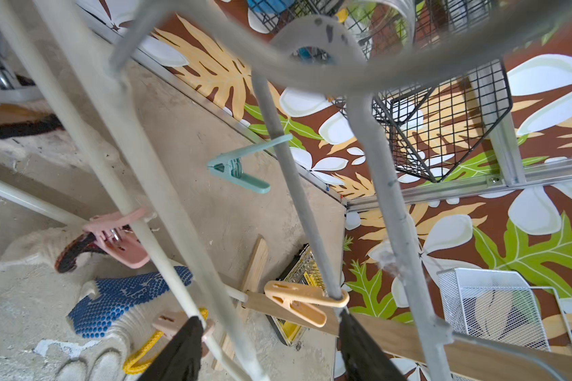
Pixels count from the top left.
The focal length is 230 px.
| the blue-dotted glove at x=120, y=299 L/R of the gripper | Left. |
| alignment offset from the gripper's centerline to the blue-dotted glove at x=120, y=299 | Left: 19.3 cm, down: 14.5 cm. |
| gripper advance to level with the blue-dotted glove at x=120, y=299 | 14.0 cm. |
